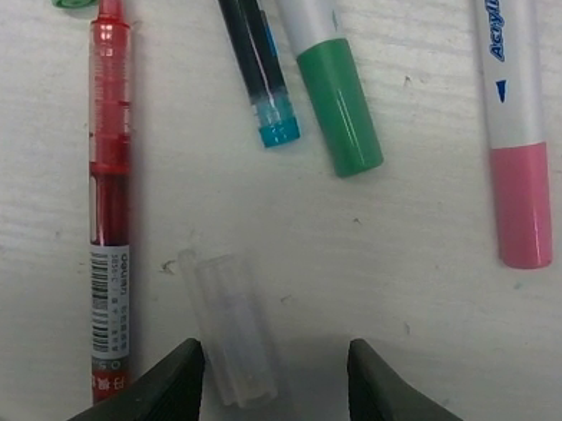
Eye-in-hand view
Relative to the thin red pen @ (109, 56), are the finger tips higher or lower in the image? lower
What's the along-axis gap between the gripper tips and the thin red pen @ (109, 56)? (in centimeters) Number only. 4.6
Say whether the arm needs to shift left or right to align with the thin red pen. left
